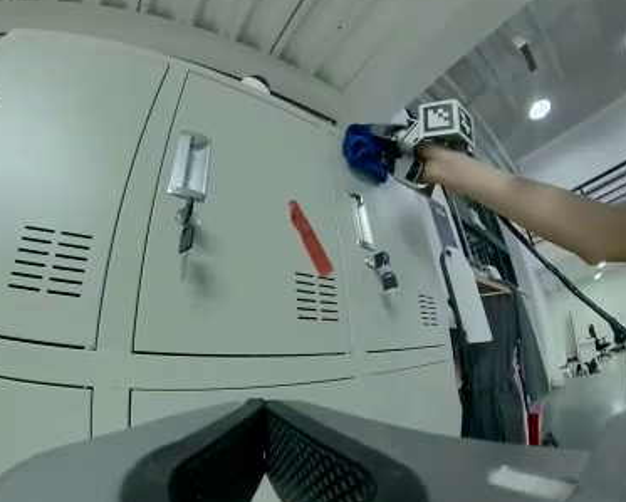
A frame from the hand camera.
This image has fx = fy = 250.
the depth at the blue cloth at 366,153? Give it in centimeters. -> 49.7 cm
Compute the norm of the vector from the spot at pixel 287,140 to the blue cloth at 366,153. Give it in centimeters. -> 17.2 cm
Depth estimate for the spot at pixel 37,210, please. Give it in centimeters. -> 14.6 cm
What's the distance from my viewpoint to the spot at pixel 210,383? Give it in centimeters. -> 19.4 cm
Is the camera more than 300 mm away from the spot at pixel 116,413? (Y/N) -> N
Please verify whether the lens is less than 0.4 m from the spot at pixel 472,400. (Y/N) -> N
